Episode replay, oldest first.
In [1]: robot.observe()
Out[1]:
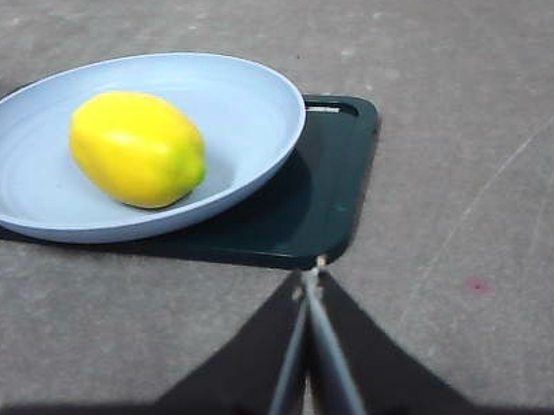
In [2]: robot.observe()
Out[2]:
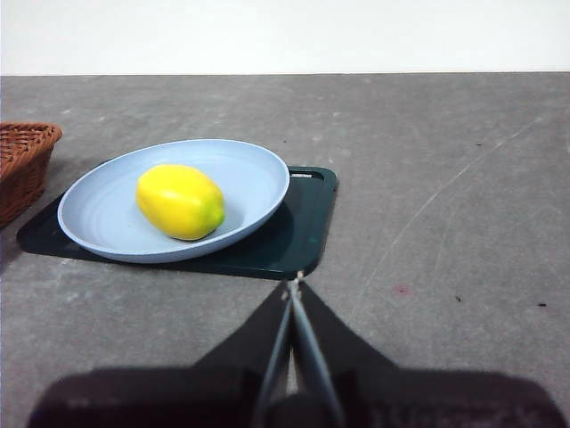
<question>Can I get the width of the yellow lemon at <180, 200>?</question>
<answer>7.3 cm.</answer>
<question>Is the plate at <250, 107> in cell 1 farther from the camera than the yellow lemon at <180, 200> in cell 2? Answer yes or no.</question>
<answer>Yes.</answer>
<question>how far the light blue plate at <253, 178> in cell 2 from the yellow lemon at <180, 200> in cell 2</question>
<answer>10.4 cm.</answer>
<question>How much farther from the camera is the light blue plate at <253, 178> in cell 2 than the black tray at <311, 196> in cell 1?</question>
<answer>5.7 cm.</answer>
